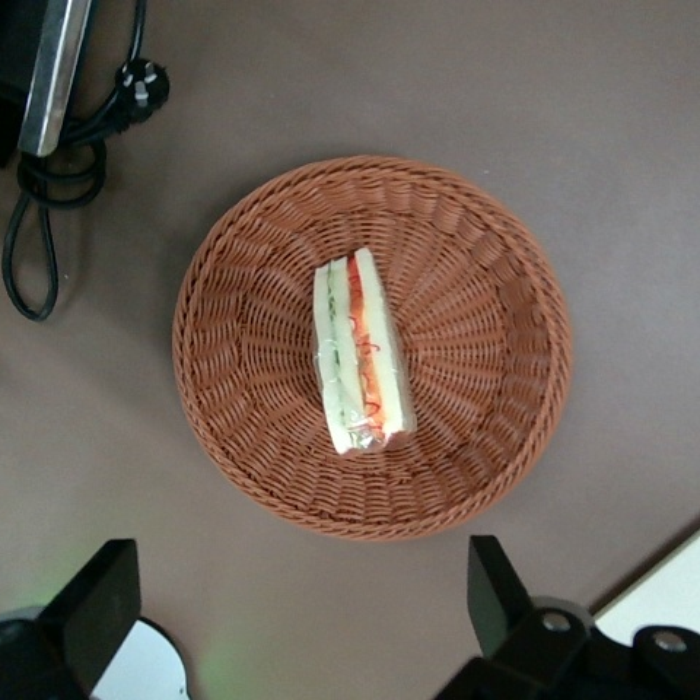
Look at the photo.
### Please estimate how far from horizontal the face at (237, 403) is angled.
58°

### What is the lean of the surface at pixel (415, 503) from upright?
30°

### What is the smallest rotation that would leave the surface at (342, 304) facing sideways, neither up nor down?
40°

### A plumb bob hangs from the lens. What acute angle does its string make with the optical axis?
16°

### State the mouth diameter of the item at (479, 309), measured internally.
273 mm

